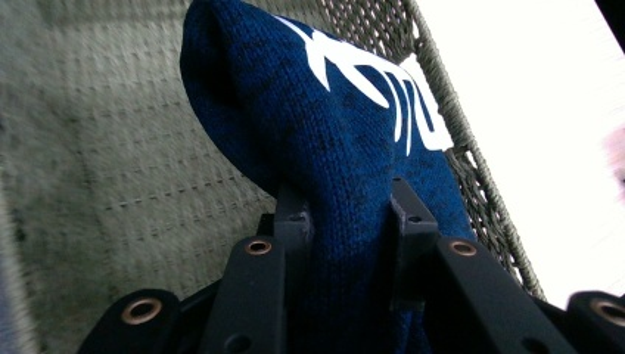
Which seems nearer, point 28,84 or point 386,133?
point 386,133

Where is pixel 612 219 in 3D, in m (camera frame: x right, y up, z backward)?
(0.409, -0.057, -0.433)

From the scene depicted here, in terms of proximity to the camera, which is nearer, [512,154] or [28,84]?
[28,84]

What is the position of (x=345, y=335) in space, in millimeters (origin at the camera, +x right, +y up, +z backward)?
(9, -42, -84)

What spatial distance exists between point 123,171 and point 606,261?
22.15 inches

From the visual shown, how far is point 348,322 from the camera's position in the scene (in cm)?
8.2

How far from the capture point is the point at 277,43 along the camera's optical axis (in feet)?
0.296

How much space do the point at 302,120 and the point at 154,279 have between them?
21.7cm

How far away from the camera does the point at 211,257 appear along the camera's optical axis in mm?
259

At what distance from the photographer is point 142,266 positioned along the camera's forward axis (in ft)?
0.793

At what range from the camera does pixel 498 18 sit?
1.508ft

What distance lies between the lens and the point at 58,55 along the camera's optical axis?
0.259 meters

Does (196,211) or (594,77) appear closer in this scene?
(196,211)

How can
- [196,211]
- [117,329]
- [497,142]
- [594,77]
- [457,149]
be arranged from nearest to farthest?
[117,329], [457,149], [196,211], [497,142], [594,77]

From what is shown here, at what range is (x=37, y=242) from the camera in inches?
6.02

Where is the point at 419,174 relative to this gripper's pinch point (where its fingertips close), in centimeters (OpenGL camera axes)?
(3.4, 0.8, -1.8)

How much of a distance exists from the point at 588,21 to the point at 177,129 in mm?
671

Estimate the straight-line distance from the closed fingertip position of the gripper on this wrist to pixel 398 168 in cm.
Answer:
2.8

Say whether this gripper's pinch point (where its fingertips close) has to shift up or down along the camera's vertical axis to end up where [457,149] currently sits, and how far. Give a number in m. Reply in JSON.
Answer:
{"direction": "up", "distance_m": 0.028}

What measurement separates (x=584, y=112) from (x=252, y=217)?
20.09 inches

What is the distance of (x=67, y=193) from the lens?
0.202 m

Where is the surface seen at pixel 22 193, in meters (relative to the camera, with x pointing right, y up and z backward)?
(-0.139, -0.008, -0.153)

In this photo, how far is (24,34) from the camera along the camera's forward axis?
0.209 meters

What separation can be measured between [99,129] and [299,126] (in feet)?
0.792

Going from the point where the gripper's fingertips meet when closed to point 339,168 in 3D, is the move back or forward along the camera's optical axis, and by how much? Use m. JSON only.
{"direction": "back", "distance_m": 0.031}

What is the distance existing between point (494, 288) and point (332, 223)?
1.47 inches

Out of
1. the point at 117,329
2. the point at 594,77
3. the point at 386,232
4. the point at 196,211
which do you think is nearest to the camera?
the point at 117,329
